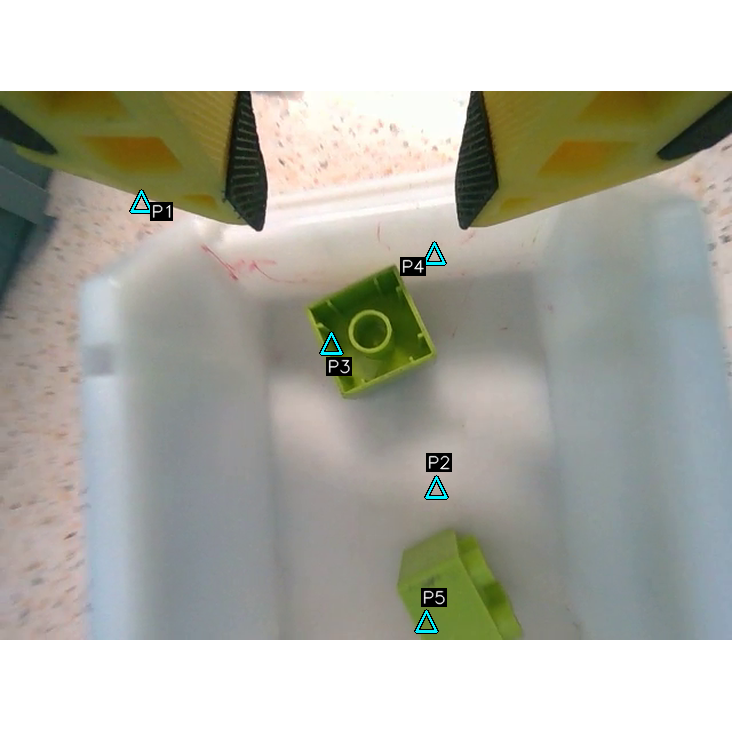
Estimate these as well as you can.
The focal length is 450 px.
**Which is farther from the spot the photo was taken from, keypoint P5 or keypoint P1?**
It would be keypoint P1.

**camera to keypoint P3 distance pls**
Close to 0.146 m.

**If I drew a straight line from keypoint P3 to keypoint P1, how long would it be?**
Somewhere around 0.109 m.

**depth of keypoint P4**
Close to 0.160 m.

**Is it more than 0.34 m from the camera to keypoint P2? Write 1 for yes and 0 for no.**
0

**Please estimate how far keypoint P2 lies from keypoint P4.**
Straight line: 0.082 m.

